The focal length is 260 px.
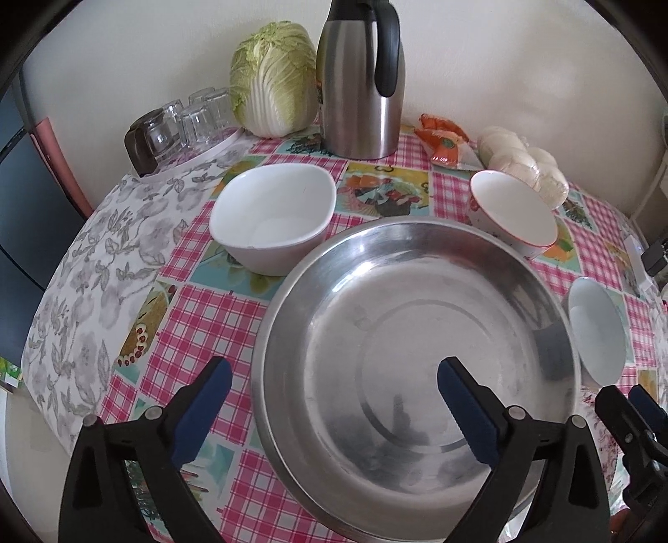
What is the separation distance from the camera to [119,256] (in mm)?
268

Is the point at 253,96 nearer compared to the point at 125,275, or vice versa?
the point at 125,275

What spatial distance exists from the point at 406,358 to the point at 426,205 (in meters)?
0.198

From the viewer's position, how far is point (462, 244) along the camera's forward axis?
18.9 centimetres

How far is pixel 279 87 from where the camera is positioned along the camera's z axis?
28.4 centimetres

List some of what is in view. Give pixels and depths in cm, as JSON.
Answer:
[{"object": "white square bowl", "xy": [272, 217], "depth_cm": 27.4}, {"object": "steel pan", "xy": [418, 334], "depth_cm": 17.7}, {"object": "checked tablecloth", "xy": [196, 318], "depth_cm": 21.9}, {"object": "strawberry bowl", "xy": [514, 215], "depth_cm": 24.5}]

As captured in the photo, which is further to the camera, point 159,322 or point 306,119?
point 306,119

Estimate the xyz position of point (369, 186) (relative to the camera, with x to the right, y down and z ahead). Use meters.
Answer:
(0.046, -0.126, 0.302)

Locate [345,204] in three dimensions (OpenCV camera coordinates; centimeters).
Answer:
(1.4, -9.5, 28.5)

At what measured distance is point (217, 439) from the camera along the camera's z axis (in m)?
0.162

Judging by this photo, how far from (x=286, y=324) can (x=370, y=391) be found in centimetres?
6.9

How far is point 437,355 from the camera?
16.8cm

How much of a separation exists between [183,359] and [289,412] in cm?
12.6

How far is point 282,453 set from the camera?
0.111m

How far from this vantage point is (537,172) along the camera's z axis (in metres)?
0.247

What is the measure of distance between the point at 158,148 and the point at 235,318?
42.2 cm

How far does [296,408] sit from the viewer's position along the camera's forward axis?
145 mm

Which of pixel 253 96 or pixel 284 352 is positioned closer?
pixel 284 352
